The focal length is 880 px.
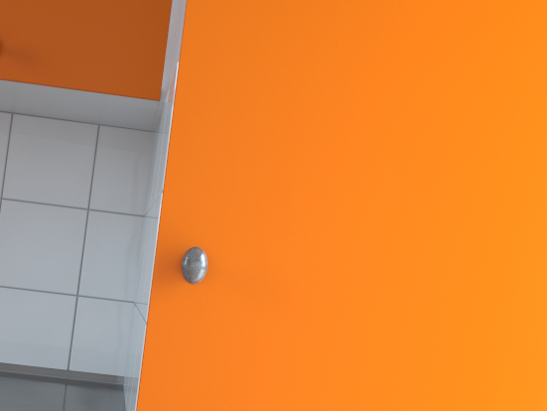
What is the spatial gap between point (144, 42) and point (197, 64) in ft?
1.94

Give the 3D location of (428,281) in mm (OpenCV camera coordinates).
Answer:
(169, 84, 992)

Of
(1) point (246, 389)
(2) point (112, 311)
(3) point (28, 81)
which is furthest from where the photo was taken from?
(2) point (112, 311)

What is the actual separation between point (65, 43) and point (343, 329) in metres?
0.81

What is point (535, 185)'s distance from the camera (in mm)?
1012

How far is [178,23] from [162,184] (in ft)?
1.29

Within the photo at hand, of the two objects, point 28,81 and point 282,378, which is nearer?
point 282,378

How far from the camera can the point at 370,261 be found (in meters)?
0.99

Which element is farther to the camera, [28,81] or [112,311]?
[112,311]

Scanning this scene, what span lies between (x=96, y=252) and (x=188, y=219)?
93cm

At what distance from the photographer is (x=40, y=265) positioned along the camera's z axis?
183 centimetres

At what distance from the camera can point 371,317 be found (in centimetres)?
98

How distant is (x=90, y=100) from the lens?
63.6 inches

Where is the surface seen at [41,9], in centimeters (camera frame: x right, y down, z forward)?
(-41, -34, 152)

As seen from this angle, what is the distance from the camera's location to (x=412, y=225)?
39.2 inches

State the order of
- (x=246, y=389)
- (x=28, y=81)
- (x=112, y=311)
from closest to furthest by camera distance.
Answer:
(x=246, y=389) < (x=28, y=81) < (x=112, y=311)

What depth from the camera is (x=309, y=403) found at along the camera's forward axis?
3.18 ft

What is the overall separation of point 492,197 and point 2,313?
117 centimetres

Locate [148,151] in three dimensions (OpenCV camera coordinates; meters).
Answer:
(-0.27, -0.12, 1.89)

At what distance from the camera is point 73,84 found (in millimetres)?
1517

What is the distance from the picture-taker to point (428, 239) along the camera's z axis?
39.2 inches

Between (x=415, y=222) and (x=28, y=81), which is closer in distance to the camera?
(x=415, y=222)

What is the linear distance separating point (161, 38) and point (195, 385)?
78 centimetres
